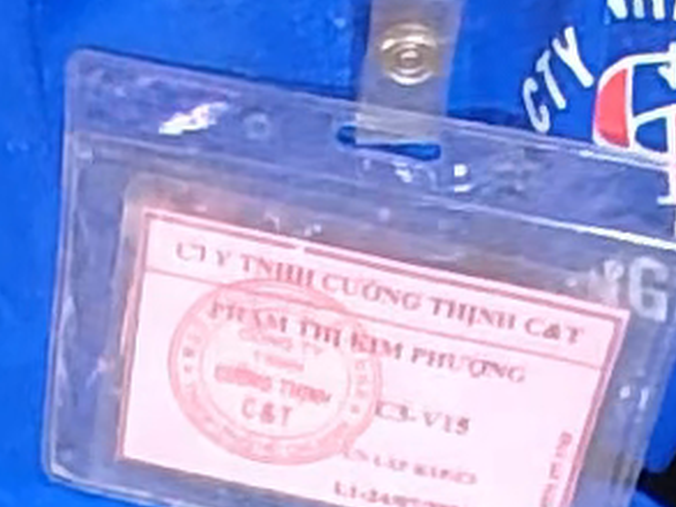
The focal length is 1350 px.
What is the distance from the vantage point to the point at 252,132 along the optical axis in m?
0.207

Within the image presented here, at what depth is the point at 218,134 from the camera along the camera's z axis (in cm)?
20.8

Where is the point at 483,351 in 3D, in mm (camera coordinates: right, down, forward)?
(24, 16, 221)

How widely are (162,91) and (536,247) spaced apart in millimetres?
63

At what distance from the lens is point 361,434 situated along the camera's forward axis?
232 millimetres

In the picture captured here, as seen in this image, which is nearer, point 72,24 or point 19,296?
point 72,24

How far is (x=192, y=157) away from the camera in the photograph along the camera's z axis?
0.211 metres

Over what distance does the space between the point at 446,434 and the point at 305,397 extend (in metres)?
0.025

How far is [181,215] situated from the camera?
0.216m

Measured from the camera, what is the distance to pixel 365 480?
0.236 m

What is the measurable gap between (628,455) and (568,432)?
1.1cm

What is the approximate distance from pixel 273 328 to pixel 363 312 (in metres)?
0.016

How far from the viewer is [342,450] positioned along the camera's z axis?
0.234 m

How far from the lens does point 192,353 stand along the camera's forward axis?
22.9cm

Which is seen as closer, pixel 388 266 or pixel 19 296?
pixel 388 266

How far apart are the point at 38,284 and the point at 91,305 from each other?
0.63 inches

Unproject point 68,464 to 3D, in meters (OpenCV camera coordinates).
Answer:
(-0.048, 0.038, 0.243)

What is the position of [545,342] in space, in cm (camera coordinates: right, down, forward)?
(3.4, 1.4, 21.9)

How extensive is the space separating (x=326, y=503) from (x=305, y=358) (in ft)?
0.098

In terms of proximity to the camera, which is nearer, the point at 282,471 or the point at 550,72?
the point at 550,72

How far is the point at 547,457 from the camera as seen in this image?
0.228 m
